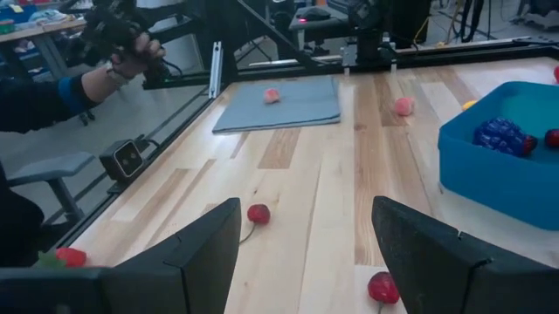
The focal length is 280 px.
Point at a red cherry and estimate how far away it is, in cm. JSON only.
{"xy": [258, 212], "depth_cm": 29.9}
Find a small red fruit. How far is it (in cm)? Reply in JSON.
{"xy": [68, 254], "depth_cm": 28.0}
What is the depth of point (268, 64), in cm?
79.6
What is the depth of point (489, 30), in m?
3.619
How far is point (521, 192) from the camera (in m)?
0.248
